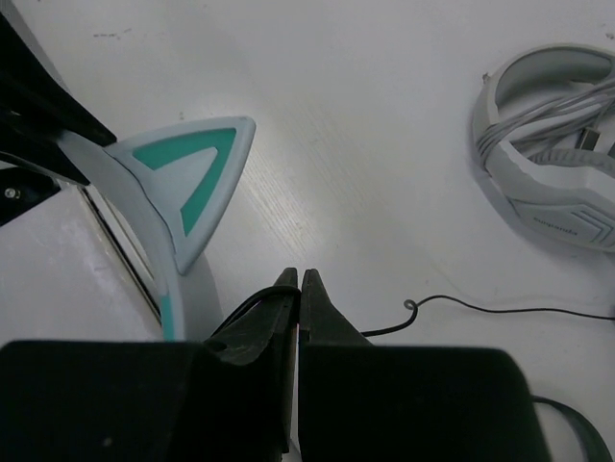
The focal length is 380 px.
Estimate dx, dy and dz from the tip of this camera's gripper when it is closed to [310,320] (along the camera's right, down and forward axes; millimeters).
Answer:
(5, 3, -59)

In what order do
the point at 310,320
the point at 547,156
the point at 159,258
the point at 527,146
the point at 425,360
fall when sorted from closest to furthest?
the point at 425,360, the point at 310,320, the point at 159,258, the point at 547,156, the point at 527,146

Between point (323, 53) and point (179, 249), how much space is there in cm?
36.4

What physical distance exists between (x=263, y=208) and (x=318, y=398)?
0.358 m

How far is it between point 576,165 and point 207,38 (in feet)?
1.265

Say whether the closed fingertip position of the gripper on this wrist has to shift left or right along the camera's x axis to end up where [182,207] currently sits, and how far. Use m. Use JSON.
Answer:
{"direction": "left", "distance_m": 0.036}

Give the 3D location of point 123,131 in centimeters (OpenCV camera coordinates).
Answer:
(-20.0, -10.1, 38.9)

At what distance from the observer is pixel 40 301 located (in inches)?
13.92

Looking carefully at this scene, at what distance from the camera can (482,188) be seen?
399 millimetres

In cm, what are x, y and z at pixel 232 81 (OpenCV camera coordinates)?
(-9.0, -15.8, 40.4)

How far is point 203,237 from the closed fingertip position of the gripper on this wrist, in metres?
0.049

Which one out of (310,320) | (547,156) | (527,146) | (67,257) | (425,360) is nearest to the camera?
(425,360)

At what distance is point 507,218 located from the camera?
39.5 cm

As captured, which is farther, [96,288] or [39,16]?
[39,16]

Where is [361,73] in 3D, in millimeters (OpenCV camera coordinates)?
(50, -170, 413)

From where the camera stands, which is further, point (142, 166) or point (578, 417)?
point (578, 417)

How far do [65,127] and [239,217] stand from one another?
25.6 centimetres

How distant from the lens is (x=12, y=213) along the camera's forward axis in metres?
0.365

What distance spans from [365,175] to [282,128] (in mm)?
100

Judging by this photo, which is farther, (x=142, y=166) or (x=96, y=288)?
(x=96, y=288)

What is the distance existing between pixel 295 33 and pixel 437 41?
16.1cm

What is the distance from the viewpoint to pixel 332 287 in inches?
14.72

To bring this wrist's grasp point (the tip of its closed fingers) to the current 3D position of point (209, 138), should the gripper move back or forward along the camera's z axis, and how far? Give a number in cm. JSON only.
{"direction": "back", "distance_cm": 2.9}

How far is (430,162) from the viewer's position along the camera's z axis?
1.313ft

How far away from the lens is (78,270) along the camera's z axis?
1.181 ft

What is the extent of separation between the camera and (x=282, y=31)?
1.366 ft

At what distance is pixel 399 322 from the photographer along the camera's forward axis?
0.372 m
